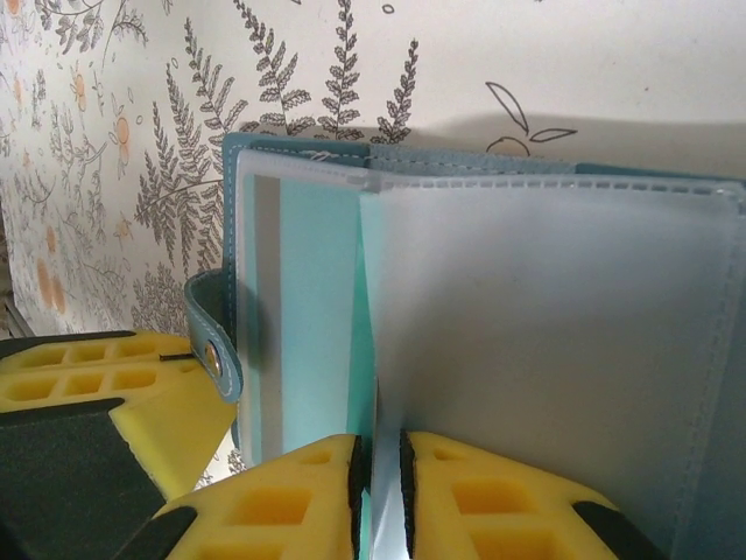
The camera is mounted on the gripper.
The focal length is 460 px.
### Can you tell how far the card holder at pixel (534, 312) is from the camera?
Approximately 2.8 inches

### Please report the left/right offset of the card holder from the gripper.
0.9 inches to the right

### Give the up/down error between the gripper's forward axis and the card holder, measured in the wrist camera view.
1.5 inches up

